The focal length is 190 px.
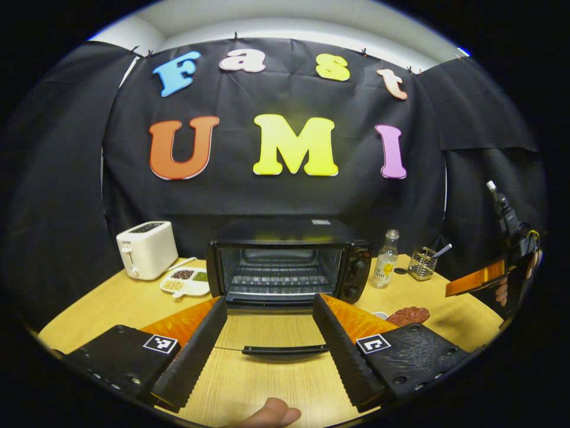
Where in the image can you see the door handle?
[284,351]

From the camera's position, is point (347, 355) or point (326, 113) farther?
point (326, 113)

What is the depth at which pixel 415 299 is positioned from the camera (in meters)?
0.368

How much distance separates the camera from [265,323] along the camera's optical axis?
0.329 m

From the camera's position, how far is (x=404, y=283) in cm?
45.1

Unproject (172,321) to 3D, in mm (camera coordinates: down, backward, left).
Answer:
(75, -84, 68)

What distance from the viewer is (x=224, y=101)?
2.033ft

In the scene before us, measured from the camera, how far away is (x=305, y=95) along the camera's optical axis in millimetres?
666

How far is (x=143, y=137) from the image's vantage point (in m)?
0.557

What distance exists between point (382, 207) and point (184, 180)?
2.608ft

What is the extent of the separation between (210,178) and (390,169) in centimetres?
72.5

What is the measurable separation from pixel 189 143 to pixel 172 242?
0.424m

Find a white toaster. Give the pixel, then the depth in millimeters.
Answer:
(146,250), 406 millimeters

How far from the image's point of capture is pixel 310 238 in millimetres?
356

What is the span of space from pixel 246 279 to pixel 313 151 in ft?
1.818

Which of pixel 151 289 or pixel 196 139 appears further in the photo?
pixel 196 139

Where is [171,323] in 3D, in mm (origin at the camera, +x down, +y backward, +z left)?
(75, -81, 68)

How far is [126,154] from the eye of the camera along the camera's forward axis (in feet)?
1.761

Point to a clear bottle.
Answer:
[384,267]

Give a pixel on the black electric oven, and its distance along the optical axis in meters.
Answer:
[287, 264], 0.522 meters
